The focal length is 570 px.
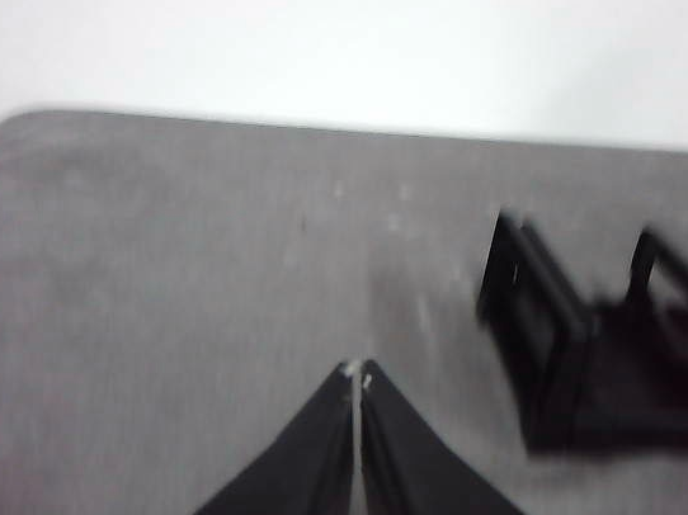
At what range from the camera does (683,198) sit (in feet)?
1.932

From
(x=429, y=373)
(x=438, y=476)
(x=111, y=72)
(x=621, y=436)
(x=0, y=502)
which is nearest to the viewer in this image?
(x=438, y=476)

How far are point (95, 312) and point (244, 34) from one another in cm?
42.6

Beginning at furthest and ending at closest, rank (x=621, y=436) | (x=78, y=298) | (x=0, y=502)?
(x=78, y=298) → (x=621, y=436) → (x=0, y=502)

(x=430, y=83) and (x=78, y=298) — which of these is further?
(x=430, y=83)

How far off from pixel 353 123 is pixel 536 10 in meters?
0.247

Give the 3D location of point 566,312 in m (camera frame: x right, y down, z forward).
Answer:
(0.097, 0.024, 0.250)

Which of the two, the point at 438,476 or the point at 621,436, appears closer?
the point at 438,476

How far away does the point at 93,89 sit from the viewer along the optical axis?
701 millimetres

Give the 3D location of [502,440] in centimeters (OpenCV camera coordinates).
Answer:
(7.8, 9.1, 28.7)

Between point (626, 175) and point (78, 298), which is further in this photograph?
point (626, 175)

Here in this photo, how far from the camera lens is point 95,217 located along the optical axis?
46.5cm

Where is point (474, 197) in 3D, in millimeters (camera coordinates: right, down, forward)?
(125, -58, 551)

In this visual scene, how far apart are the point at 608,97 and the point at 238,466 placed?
2.108ft

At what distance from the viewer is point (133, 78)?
2.274 feet

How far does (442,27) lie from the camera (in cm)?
65.8

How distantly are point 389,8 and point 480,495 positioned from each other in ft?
2.151

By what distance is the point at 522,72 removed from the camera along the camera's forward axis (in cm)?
68.4

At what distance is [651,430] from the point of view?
0.908 ft

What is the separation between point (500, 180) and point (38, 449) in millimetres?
477

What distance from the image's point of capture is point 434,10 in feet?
2.130

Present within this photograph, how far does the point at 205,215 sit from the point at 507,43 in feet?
1.373

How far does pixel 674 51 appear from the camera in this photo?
670mm
